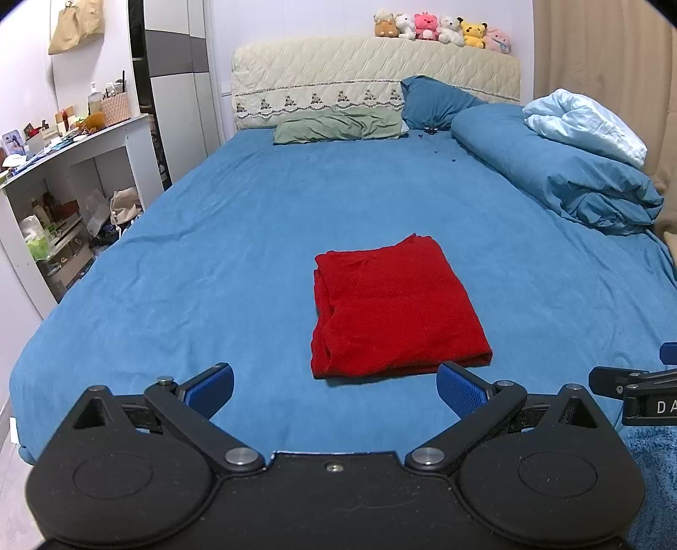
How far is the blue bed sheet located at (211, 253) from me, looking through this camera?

around 24.2 inches

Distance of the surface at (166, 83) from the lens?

around 44.7 inches

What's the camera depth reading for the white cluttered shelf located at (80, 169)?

around 38.0 inches

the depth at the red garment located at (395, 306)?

around 16.6 inches

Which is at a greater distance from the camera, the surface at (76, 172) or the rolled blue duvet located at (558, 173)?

the surface at (76, 172)

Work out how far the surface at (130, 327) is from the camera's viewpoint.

around 17.9 inches

